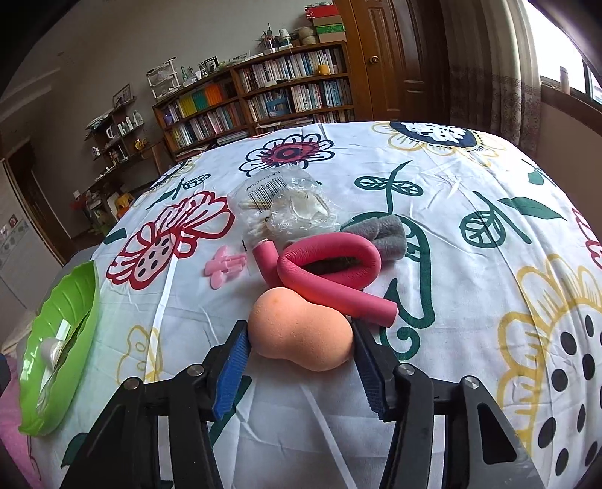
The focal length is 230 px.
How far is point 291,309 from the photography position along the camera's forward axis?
10.9cm

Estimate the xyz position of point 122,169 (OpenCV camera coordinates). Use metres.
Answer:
(-1.733, -0.919, 1.573)

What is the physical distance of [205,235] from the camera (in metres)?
0.222

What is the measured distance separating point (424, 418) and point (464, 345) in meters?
0.078

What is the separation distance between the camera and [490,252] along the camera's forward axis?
13.7 cm

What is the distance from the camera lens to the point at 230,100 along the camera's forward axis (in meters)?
1.367

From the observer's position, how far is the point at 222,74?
122.4 cm

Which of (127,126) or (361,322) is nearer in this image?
(361,322)

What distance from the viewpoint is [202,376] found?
71 mm

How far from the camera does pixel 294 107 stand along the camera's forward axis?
1.408m

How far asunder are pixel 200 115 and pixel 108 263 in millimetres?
1850

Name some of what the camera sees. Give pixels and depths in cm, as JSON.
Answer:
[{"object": "pink foam roller", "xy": [330, 271], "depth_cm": 13.9}, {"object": "flowered sheet", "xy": [470, 301], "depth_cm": 11.9}]

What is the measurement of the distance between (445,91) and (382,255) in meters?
2.001

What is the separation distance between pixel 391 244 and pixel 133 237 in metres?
0.330

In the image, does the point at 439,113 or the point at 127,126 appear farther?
the point at 127,126

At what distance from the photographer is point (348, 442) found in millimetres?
88

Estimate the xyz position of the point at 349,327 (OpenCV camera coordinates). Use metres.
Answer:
(0.022, 0.030, 0.107)

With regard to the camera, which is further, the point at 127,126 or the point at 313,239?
the point at 127,126
